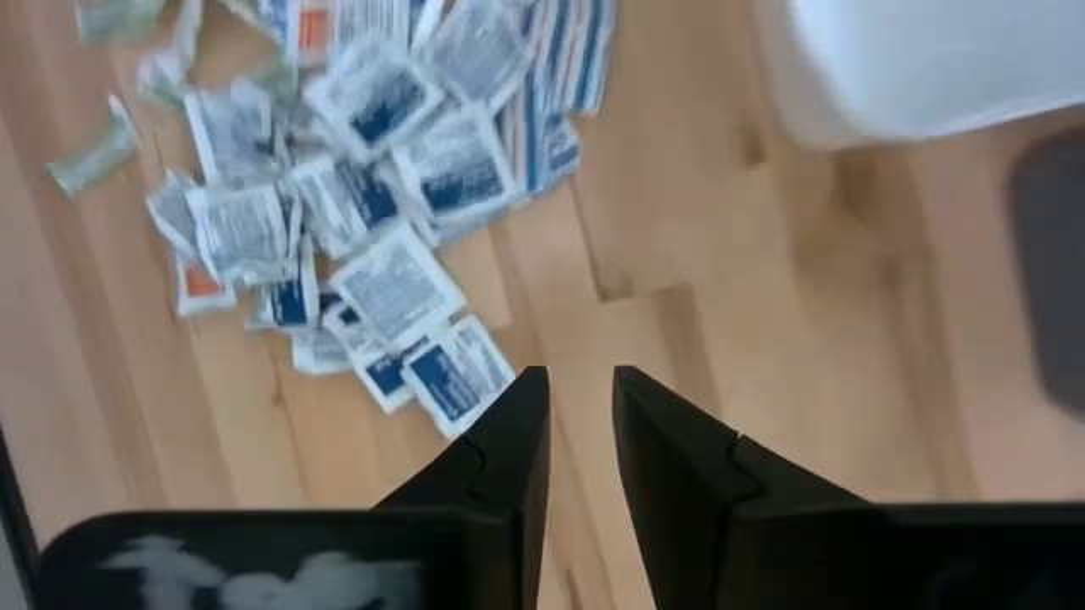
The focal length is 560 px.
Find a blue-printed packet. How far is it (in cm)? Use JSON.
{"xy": [378, 94], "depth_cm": 25.6}
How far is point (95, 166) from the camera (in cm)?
29.8
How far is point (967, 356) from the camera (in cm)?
24.3
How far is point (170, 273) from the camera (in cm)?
29.9
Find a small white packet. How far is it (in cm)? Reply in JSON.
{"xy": [458, 371], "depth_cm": 27.7}
